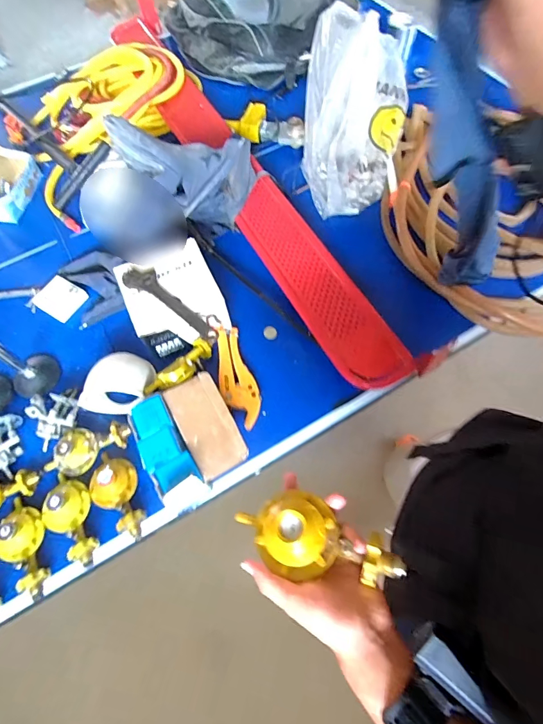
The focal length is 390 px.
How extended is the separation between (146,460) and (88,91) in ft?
4.046

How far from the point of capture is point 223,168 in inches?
34.75

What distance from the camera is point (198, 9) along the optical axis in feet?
4.396

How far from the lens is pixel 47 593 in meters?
0.657

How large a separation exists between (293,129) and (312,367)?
2.341 feet

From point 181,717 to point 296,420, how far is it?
1638 mm

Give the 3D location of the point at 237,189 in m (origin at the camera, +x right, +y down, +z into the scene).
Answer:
(-0.081, -0.407, 0.921)

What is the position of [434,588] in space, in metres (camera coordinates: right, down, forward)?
(0.181, 0.250, 0.432)

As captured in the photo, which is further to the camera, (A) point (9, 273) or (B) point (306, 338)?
(A) point (9, 273)

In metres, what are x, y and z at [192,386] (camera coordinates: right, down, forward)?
(-0.148, 0.045, 0.727)

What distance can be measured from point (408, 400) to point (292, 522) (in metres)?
1.093

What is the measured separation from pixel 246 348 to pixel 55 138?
36.83 inches

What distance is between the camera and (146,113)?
1.161 metres

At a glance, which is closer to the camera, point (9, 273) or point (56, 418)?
point (56, 418)

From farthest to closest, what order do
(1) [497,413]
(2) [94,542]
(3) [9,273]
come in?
1. (3) [9,273]
2. (2) [94,542]
3. (1) [497,413]

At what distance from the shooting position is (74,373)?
0.842 metres

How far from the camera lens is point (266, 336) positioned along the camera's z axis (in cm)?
85.1

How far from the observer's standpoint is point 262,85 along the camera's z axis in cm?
129.1

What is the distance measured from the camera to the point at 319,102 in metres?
0.980

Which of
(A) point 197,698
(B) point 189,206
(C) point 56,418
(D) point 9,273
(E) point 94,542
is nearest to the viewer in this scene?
(E) point 94,542

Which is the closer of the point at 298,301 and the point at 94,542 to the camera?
the point at 94,542

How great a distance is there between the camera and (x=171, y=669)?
5.620 feet

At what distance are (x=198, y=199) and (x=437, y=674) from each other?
2.861ft
